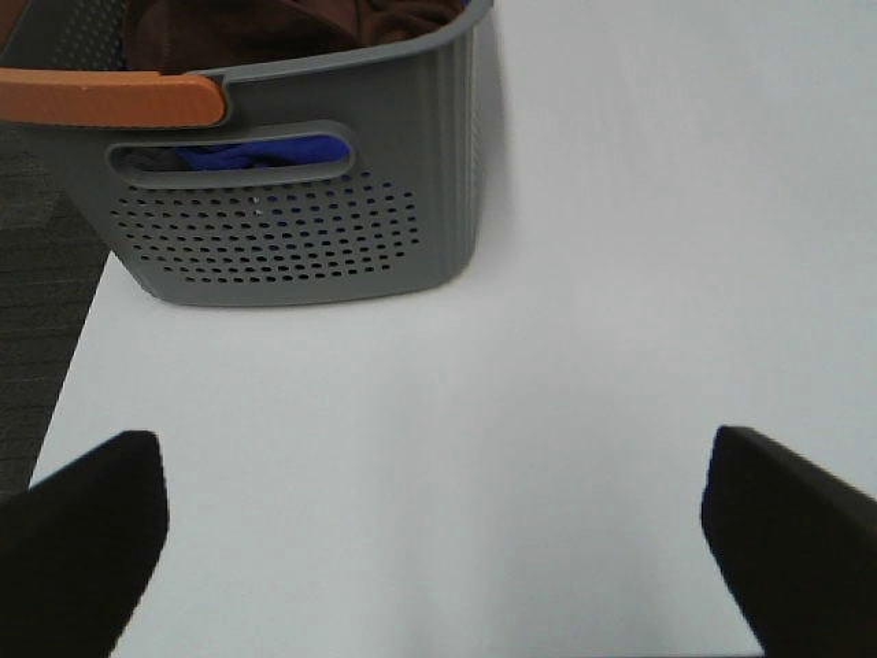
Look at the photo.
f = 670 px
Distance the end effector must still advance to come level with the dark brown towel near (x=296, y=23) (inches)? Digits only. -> 14.7
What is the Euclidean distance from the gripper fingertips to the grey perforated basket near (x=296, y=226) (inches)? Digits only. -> 11.2
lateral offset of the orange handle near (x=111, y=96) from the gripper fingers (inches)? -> 5.5 left
